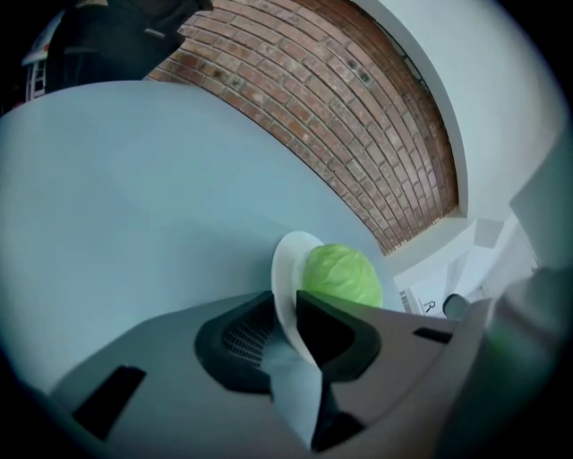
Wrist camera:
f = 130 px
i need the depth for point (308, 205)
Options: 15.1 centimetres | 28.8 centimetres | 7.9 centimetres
28.8 centimetres
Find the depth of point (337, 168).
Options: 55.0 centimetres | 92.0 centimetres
55.0 centimetres
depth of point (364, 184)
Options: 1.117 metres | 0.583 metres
0.583 metres
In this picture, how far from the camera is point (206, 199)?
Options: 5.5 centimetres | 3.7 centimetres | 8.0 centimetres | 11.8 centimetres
11.8 centimetres
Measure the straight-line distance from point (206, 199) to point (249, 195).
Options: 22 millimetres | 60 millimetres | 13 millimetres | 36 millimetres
60 millimetres
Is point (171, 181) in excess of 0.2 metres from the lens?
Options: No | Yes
No
